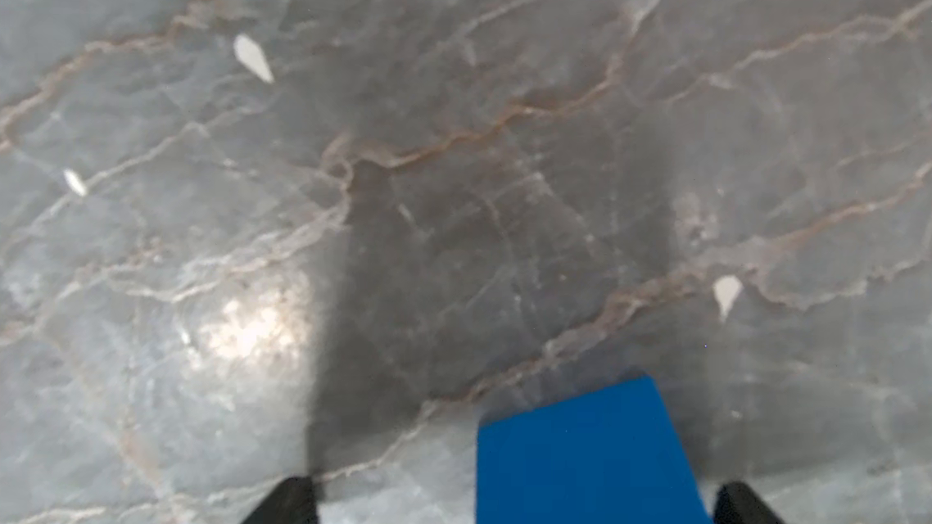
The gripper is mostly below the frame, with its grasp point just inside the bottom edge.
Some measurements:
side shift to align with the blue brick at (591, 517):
1 cm to the right
